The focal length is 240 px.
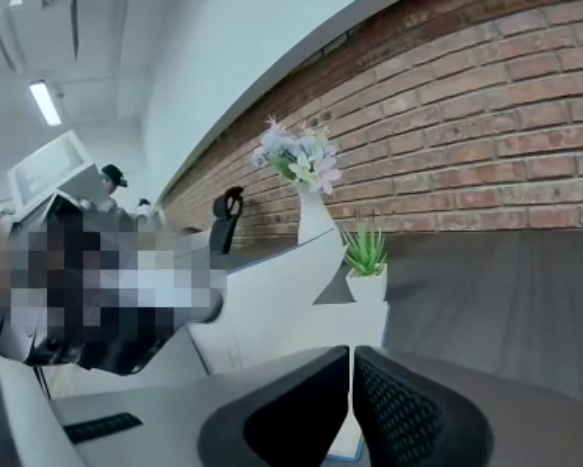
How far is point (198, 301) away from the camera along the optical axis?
141 millimetres

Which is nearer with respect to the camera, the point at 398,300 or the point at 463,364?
the point at 463,364

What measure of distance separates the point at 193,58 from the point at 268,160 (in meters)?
1.609

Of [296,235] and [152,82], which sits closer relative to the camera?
[296,235]

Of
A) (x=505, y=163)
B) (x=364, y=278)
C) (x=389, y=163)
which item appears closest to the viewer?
(x=364, y=278)

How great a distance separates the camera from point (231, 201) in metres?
1.300

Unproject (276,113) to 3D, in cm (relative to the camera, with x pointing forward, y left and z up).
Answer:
(105.1, 8.7, 55.2)

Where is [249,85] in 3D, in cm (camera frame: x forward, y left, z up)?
(94.7, 20.4, 62.9)

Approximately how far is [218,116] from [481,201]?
1.320 m

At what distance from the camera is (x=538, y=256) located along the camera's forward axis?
26.2 centimetres

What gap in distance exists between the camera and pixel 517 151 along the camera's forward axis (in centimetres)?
36.3

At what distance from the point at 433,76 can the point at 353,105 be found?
28.4 centimetres

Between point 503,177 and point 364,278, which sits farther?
point 503,177

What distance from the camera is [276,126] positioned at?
18.46 inches

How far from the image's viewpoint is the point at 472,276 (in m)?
0.294

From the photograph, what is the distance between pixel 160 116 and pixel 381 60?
273.8cm

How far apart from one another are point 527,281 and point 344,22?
812 mm

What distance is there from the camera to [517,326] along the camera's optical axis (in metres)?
0.163

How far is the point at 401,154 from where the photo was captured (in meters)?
0.617

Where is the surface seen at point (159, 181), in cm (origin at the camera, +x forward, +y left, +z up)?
(323.5, 186.4, 70.8)

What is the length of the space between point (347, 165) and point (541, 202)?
1.990ft

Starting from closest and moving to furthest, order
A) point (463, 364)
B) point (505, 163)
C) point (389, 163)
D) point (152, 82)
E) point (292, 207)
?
point (463, 364), point (505, 163), point (389, 163), point (292, 207), point (152, 82)

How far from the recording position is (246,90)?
0.974 meters
